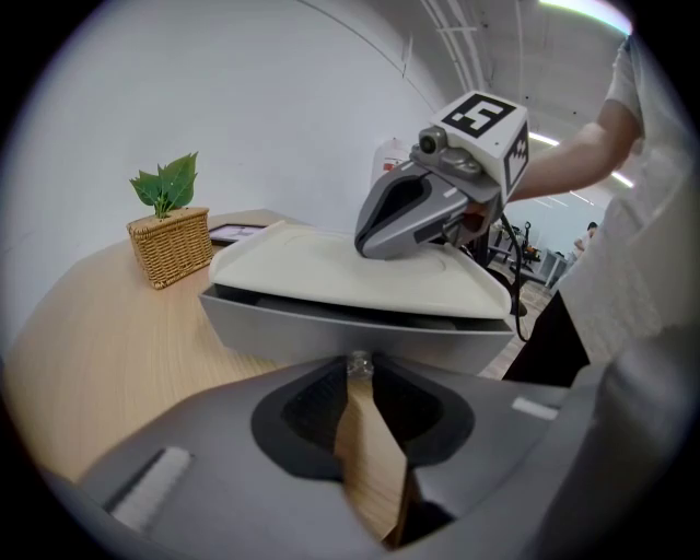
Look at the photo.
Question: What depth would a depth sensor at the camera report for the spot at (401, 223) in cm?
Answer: 13.1

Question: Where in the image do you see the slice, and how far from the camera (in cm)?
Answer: No slice in view.

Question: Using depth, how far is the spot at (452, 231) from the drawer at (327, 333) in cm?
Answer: 17.2

